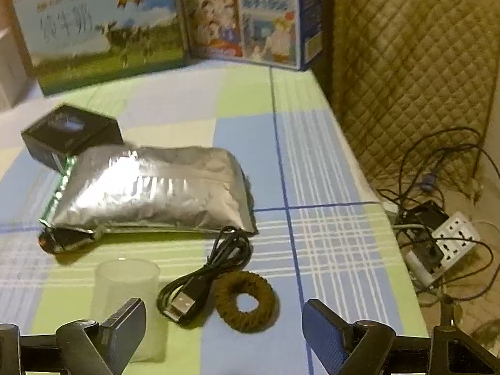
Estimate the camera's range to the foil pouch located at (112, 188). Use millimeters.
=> roughly 318 mm
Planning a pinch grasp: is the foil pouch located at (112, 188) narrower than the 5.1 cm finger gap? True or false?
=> false
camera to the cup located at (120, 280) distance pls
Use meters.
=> roughly 0.298 m
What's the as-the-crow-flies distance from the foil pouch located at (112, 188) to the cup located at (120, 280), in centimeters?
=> roughly 8.3 cm
